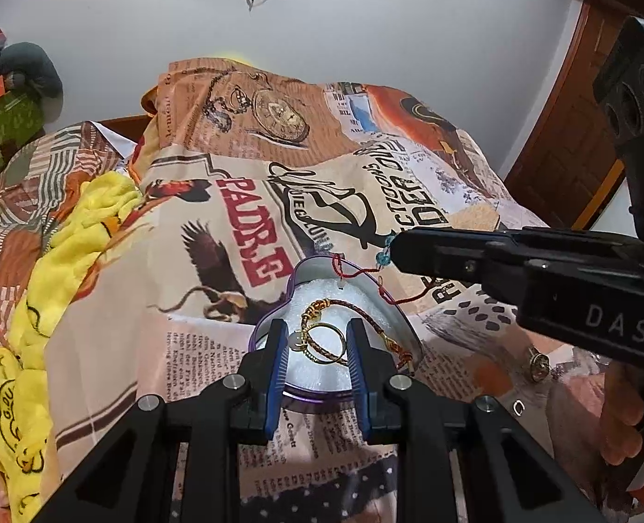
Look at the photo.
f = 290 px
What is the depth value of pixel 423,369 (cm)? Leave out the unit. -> 18.1
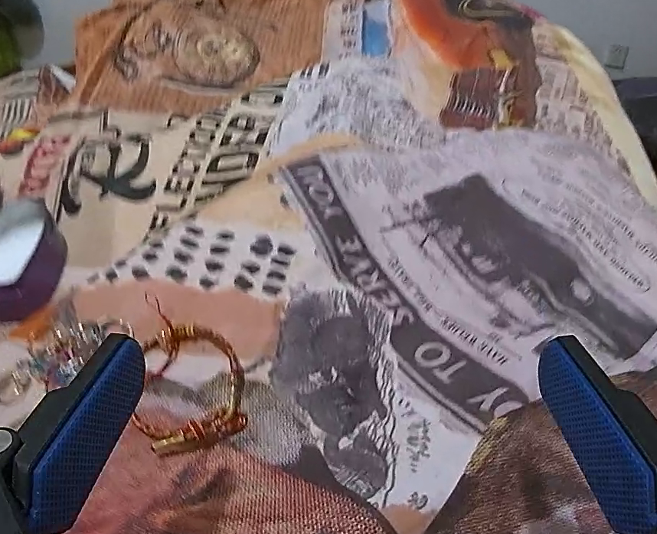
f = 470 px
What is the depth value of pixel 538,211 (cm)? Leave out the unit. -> 29.1
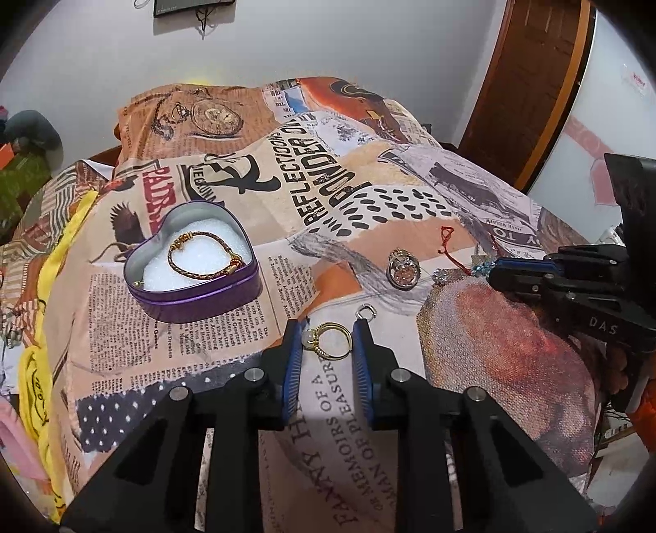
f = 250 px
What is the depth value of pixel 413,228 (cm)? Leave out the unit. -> 18.9
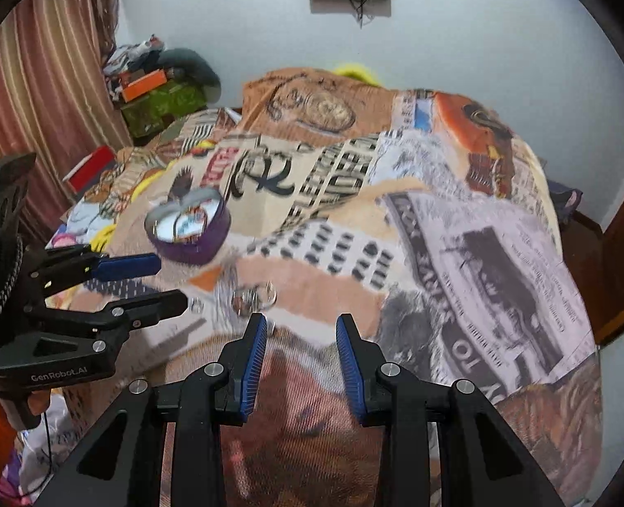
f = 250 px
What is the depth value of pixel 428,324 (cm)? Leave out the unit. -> 15.9
